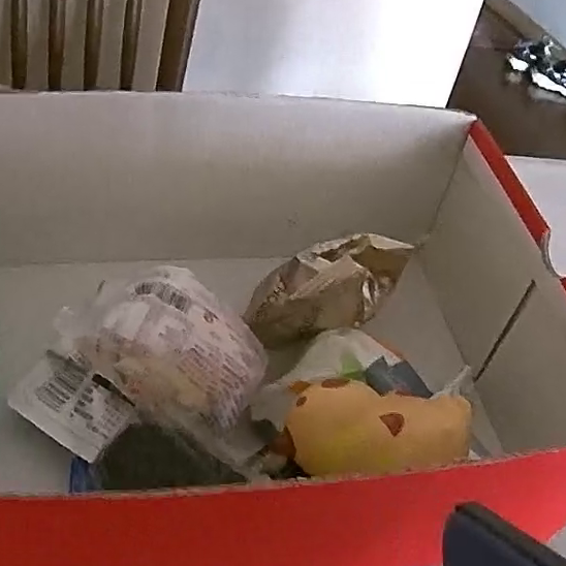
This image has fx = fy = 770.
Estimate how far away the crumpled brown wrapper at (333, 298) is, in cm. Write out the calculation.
True size: about 4.5 cm
Edges: (316, 244), (343, 329)
Apparent size = sqrt((343 - 316)^2 + (329 - 244)^2) = 89 px
Depth = focal length * true size / apparent size = 770 * 4.5 / 89 = 38.9 cm
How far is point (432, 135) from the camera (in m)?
0.416
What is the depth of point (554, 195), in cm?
58.0
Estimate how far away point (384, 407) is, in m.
0.298
